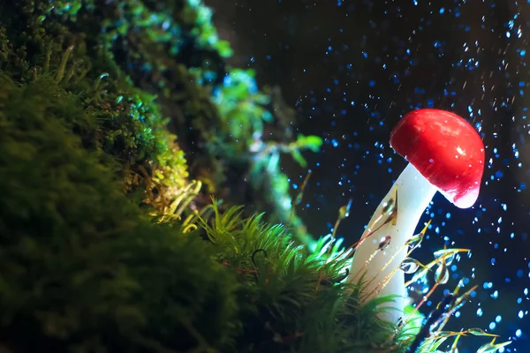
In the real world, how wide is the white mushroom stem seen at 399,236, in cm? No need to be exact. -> 1 cm wide.
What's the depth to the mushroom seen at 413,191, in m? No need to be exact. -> 0.13 m.
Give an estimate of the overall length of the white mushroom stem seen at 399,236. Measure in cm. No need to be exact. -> 4 cm, roughly.
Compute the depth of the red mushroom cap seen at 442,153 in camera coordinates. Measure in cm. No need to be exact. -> 12 cm, roughly.
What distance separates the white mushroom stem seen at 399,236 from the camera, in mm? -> The white mushroom stem seen at 399,236 sits about 128 mm away.
